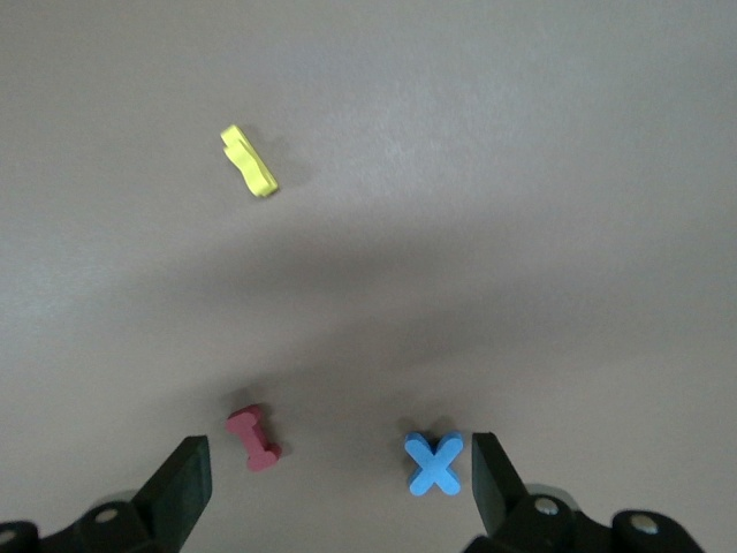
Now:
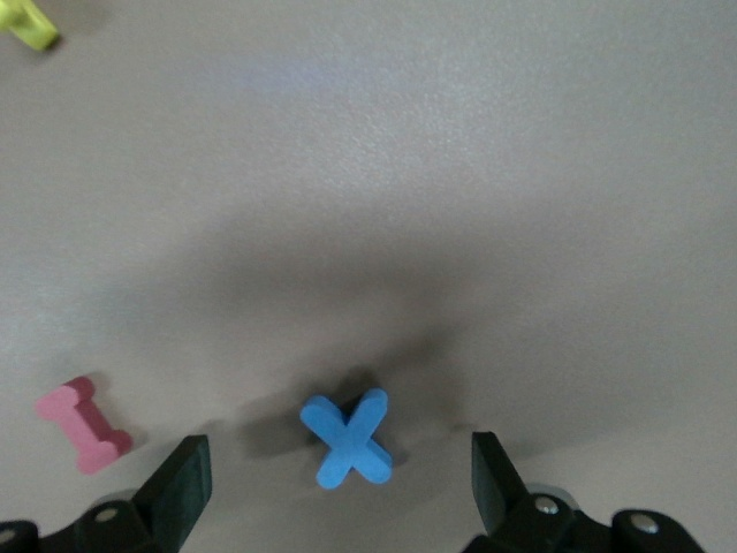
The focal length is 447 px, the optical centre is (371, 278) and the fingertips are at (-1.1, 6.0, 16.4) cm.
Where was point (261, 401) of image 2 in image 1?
[374, 432]
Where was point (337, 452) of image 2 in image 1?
[426, 472]
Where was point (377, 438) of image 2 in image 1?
[453, 465]
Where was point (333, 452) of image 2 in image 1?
[423, 471]
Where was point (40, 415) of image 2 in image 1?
[228, 429]
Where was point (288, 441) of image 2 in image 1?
[390, 461]
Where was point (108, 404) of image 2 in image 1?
[270, 425]
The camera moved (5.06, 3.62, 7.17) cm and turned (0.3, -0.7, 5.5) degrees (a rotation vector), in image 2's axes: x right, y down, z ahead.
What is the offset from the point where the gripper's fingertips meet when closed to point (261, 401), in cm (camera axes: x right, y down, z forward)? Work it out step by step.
Match in image 1: (374, 432)
Lens distortion: small
Without the rotation = (374, 432) rotated by (-0.3, 0.7, -5.5) degrees = (394, 433)
Shift in x = 394 - 261 = 133 px
Pixels from centre = 394 - 371 = 23 px
Depth = (focal length · move right - pixels from centre · move ahead) / shift = (447 · 5.06 - 23 · 7.17) / 133 = (2261.82 - 164.91) / 133 = 2096.91 / 133 = 15.8 cm
Right of the camera = (x - centre x) · depth / focal length = (261 - 371) · 15.8 / 447 = -3.9 cm
Down from the camera = (y - centre y) · depth / focal length = (401 - 278) · 15.8 / 447 = 4.3 cm
Offset = (right, down, depth) - fingertips = (-3.9, 4.3, 15.8) - (-1.1, 6.0, 16.4) = (-2.8, -1.7, -0.6) cm
Would closing now pinch that exact spot? maybe
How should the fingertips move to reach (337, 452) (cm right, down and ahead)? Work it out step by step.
Match in image 1: (426, 472)
Lens distortion: small
Without the rotation = (426, 472) rotated by (-0.3, 0.7, -5.5) degrees = (450, 469)
Shift in x = 450 - 337 = 113 px
Pixels from centre = 450 - 371 = 79 px
Depth = (focal length · move right - pixels from centre · move ahead) / shift = (447 · 5.06 - 79 · 7.17) / 113 = (2261.82 - 566.43) / 113 = 1695.39 / 113 = 15.0 cm
Right of the camera = (x - centre x) · depth / focal length = (337 - 371) · 15.0 / 447 = -1.1 cm
Down from the camera = (y - centre y) · depth / focal length = (452 - 278) · 15.0 / 447 = 5.8 cm
Offset = (right, down, depth) - fingertips = (-1.1, 5.8, 15.0) - (-1.1, 6.0, 16.4) = (0.0, -0.2, -1.4) cm
Would closing now pinch that exact spot? yes
